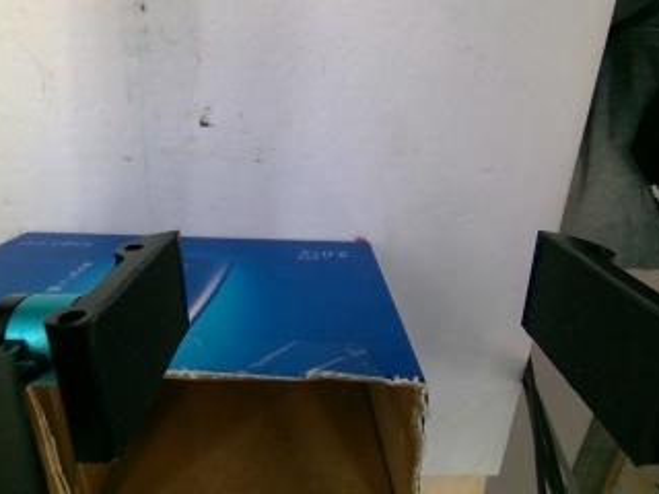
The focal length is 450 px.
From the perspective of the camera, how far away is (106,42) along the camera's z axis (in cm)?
27.4

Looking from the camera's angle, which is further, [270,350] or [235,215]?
[235,215]

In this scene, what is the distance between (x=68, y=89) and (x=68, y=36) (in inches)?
1.26

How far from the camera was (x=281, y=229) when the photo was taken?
324mm

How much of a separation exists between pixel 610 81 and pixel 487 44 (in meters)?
0.234

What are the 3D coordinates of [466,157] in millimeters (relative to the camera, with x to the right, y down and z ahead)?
(96, -63, 316)

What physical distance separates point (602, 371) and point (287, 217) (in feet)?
0.835

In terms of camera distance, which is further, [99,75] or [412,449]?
[99,75]

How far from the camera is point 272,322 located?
0.209 metres

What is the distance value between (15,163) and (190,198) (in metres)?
0.118

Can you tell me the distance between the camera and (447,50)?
0.290 metres

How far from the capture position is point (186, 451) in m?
0.252

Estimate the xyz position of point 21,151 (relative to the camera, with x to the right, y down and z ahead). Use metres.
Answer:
(-0.207, -0.064, 0.292)

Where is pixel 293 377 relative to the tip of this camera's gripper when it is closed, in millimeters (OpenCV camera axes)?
(-20, 42, 57)

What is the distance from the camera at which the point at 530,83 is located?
0.301 m

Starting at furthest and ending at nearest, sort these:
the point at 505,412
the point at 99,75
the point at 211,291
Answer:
the point at 505,412
the point at 99,75
the point at 211,291

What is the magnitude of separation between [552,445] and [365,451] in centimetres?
17.3

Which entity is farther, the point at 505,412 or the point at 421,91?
the point at 505,412

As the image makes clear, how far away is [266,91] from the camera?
29.1cm

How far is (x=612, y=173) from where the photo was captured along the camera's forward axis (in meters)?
0.443

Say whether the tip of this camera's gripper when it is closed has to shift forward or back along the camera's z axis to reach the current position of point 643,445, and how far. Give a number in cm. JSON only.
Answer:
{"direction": "back", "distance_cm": 4.0}

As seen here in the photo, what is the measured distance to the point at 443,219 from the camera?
0.330m

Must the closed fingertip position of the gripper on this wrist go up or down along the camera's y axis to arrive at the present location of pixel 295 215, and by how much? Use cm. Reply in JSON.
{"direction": "up", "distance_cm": 3.0}

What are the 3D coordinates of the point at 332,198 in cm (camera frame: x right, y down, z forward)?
(0.2, -3.4, 31.9)

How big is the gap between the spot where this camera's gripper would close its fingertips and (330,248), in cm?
19.9

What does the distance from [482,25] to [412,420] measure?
0.244 metres

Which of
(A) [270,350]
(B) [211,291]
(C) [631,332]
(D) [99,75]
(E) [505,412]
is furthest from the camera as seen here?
(E) [505,412]
